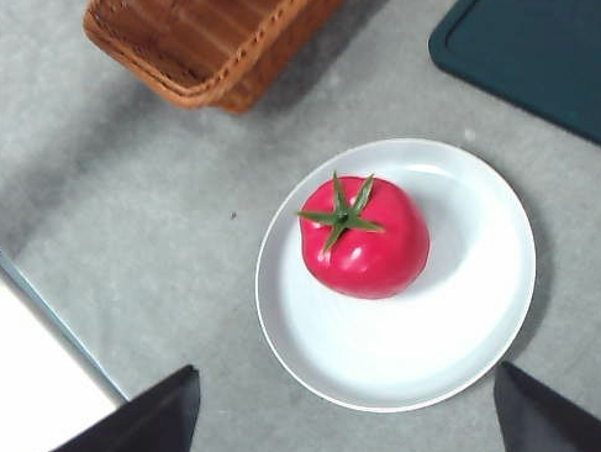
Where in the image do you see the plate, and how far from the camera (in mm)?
(460,325), 335 mm

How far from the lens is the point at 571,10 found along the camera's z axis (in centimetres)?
39.0

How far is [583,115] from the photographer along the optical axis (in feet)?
1.161

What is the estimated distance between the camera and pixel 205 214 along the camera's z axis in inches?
17.85

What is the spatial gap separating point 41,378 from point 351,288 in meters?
0.271

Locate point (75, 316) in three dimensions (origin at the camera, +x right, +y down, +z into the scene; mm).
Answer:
(-179, 73, 463)

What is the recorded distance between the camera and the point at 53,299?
0.479 metres

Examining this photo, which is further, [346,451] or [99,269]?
[99,269]

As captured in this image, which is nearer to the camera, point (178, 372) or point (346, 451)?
point (178, 372)

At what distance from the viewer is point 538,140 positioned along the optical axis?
0.366 meters

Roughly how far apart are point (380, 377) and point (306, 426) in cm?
5.8

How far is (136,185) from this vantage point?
49.4 centimetres

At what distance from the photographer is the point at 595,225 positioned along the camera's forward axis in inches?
12.97

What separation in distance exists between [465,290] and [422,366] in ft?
0.179

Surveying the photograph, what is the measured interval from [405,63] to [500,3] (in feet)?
0.269

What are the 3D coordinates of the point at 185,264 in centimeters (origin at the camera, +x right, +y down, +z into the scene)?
(-8.9, 3.1, 44.1)

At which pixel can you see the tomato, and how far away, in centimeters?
[364, 237], 32.2 centimeters

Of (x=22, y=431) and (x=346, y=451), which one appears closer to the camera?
(x=346, y=451)

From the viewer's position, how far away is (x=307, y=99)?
458 mm
